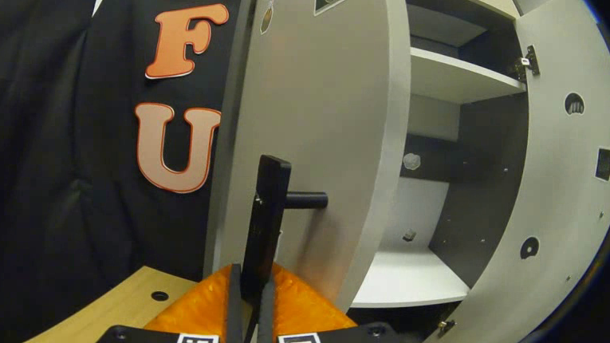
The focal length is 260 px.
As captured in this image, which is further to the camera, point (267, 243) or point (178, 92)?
point (178, 92)

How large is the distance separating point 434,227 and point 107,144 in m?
0.873

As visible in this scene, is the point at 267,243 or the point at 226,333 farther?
the point at 267,243

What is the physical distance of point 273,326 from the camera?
7.7 centimetres

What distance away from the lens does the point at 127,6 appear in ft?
1.550

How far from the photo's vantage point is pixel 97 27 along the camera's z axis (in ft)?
1.572

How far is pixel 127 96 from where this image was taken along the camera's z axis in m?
0.539

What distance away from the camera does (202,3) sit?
0.491 metres

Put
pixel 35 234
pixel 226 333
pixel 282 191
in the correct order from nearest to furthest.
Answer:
pixel 226 333
pixel 282 191
pixel 35 234

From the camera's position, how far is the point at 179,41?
511 mm

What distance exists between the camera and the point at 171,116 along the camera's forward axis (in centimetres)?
54.9

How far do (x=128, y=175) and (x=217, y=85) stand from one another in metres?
0.373

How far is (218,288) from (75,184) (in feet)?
2.703

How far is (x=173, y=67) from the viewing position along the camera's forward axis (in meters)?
0.528

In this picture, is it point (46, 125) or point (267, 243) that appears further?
point (46, 125)

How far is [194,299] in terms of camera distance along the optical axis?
3.48 inches

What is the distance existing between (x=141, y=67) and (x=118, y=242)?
0.615 m

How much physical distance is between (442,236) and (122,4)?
3.655 feet

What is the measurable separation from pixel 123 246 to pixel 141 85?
0.569 meters

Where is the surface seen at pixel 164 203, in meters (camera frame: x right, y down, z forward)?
(-0.363, 0.105, 0.594)

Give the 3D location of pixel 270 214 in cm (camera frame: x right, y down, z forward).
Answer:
(-1.3, 2.0, 10.0)

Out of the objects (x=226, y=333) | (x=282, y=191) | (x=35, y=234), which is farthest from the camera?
(x=35, y=234)

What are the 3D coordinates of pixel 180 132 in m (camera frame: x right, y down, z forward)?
(-0.301, -0.108, 0.560)
